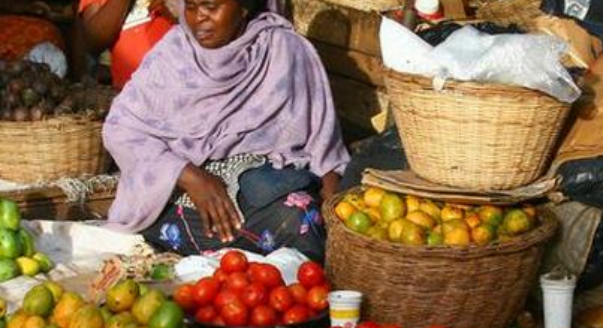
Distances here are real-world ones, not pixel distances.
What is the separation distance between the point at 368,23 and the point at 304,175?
1.15m

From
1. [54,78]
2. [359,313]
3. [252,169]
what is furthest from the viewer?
[54,78]

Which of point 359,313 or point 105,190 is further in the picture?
point 105,190

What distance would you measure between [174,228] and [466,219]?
1.32 meters

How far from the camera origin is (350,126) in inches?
227

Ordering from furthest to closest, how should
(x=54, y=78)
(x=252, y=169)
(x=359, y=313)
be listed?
(x=54, y=78), (x=252, y=169), (x=359, y=313)

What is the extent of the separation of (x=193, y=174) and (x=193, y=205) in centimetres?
14

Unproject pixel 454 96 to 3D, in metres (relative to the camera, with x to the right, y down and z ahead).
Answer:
(0.50, -0.22, 3.99)

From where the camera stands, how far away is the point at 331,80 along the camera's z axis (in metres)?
5.86

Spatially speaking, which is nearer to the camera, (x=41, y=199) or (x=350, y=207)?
(x=350, y=207)

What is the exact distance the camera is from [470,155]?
13.4ft

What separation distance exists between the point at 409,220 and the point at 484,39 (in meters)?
0.71

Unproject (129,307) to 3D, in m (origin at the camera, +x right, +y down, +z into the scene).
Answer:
(-0.51, 0.43, 3.69)

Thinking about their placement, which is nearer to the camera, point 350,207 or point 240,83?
point 350,207

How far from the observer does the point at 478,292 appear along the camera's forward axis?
151 inches

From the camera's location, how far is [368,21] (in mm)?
5615

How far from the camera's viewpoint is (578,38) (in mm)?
4636

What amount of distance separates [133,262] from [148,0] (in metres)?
1.71

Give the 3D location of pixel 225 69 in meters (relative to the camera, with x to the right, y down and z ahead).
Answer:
(-0.29, -0.36, 4.79)

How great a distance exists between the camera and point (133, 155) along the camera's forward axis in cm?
481

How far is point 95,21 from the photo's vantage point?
5714 millimetres

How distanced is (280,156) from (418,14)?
1.01 metres

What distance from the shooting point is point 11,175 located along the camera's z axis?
5.40 m
